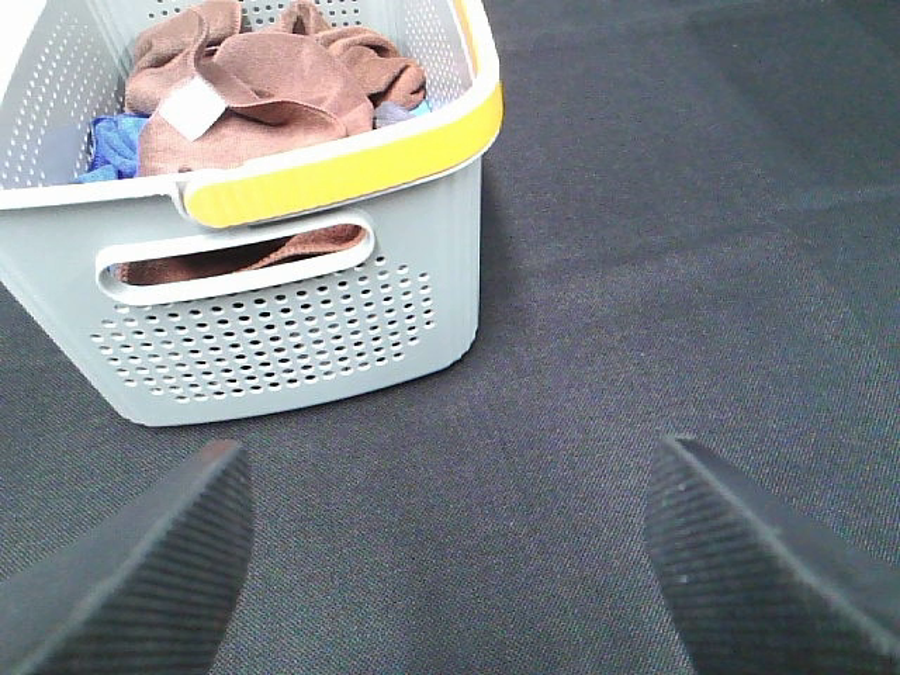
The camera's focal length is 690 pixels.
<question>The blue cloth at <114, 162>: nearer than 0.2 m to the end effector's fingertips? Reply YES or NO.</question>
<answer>NO</answer>
